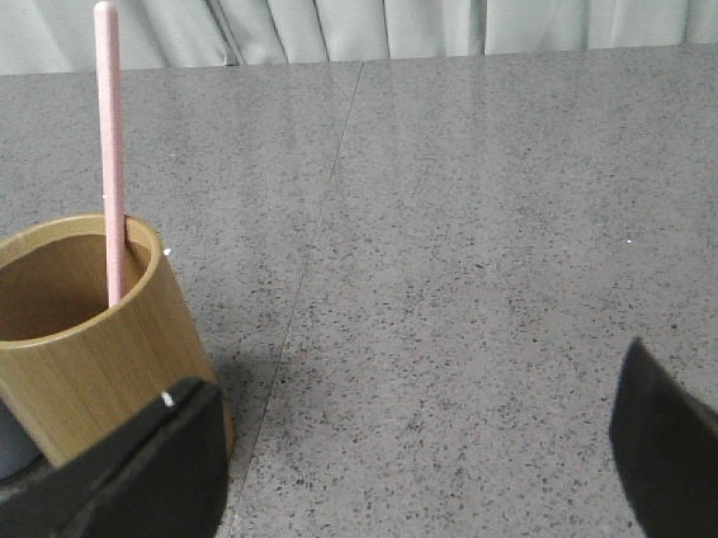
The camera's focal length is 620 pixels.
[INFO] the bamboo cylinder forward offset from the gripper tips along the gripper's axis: 0.10 m
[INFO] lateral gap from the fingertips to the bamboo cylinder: 0.12 m to the left
